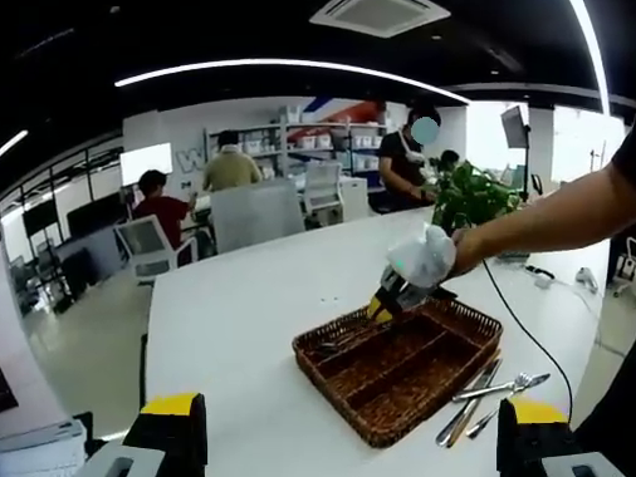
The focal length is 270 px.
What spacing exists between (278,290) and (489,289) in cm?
61.1

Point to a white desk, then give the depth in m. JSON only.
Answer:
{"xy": [253, 323], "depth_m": 0.602}

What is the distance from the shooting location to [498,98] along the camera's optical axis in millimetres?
4087

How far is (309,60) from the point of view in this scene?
10.782 ft

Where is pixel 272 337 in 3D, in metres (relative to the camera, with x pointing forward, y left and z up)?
(0.548, 0.105, -0.212)

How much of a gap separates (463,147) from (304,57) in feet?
13.02

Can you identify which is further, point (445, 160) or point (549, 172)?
point (549, 172)

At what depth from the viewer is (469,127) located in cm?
491.7

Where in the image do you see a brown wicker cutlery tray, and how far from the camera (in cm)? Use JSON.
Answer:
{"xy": [397, 367], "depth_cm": 38.4}

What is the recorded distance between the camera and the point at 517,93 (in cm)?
363.6

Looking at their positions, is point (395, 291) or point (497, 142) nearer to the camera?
point (395, 291)

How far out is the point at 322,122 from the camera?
5.38m

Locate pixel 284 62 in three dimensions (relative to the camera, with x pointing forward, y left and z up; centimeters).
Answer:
(323.5, 57.4, 257.7)

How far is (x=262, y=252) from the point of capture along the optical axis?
1.05 m

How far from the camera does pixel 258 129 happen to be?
499.9 centimetres

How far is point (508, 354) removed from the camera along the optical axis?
390mm

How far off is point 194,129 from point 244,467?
5656 mm

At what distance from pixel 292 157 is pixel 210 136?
176.7 cm

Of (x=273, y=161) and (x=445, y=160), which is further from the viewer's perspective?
(x=273, y=161)
